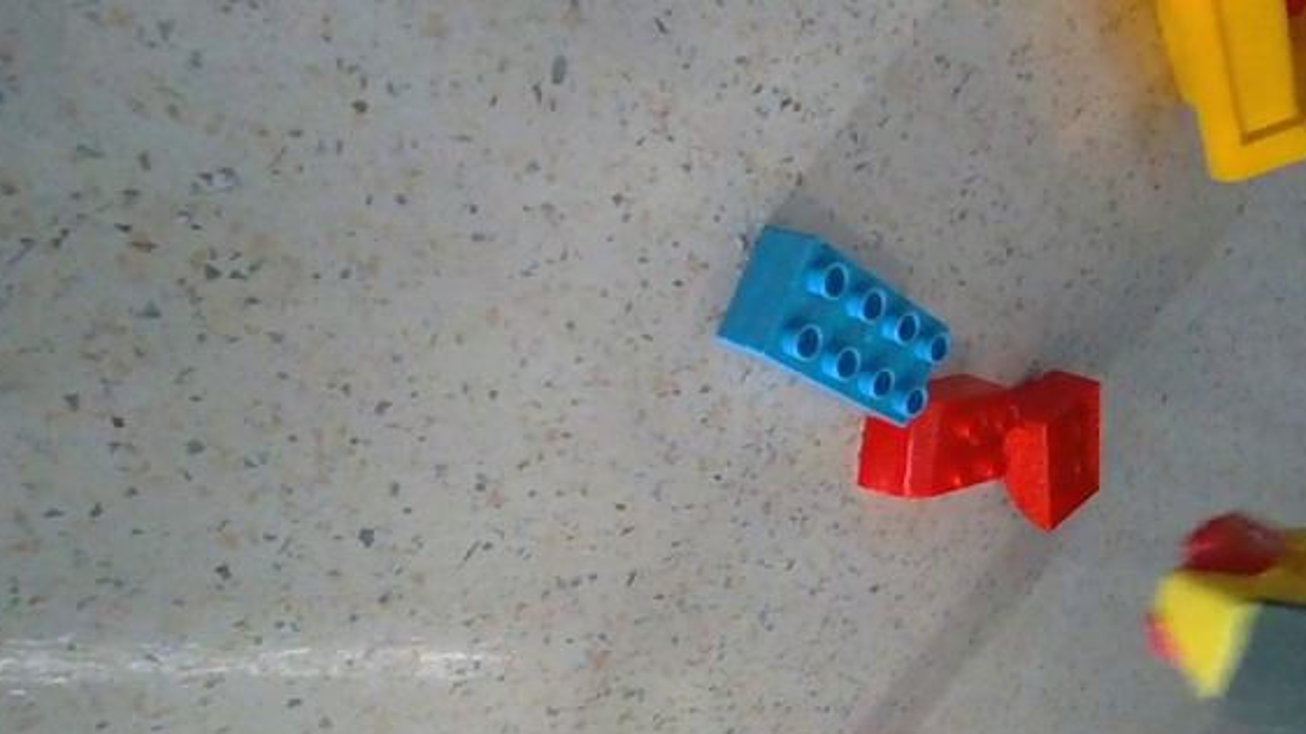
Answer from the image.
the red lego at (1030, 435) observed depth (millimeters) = 306
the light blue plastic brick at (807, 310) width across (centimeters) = 3.0
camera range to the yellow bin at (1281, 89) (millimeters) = 283
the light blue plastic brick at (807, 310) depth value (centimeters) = 22.2
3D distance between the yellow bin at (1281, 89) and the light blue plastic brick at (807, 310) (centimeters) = 18.6
